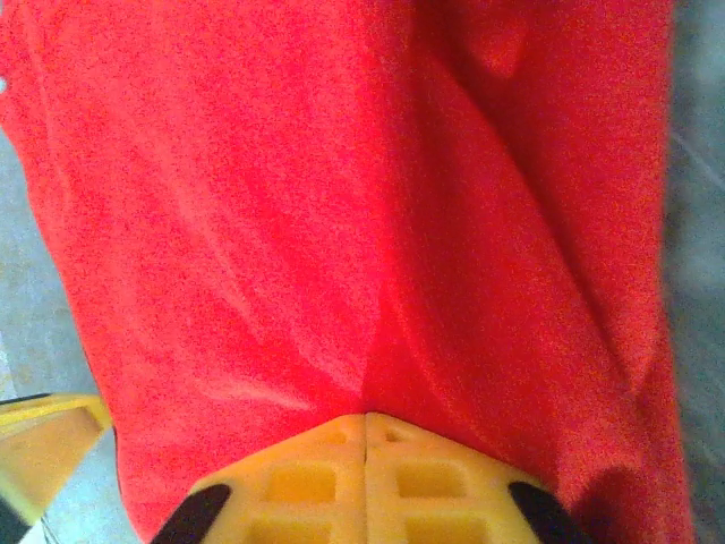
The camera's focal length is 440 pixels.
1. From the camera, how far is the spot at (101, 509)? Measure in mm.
329 mm
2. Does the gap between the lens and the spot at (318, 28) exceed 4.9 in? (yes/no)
no
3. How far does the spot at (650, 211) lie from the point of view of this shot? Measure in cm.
5.8 cm
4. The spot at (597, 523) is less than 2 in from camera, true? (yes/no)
no
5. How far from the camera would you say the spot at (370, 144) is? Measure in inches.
2.9 in
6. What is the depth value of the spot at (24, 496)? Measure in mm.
161 mm
